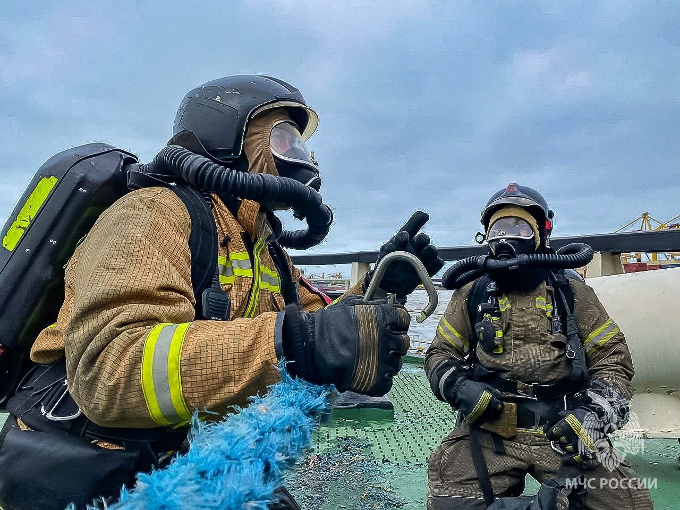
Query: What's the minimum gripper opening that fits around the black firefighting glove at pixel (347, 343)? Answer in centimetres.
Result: roughly 14.6cm
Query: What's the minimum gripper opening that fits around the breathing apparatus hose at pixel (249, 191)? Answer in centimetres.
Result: roughly 5.2cm
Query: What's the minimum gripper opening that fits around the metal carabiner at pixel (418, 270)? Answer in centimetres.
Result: roughly 12.1cm
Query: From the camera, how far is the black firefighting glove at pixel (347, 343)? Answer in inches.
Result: Approximately 35.5in.
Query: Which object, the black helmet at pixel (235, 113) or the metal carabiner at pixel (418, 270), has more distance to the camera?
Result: The black helmet, by depth.
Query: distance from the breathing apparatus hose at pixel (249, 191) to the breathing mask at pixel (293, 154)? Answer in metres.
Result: I'd say 0.234m.
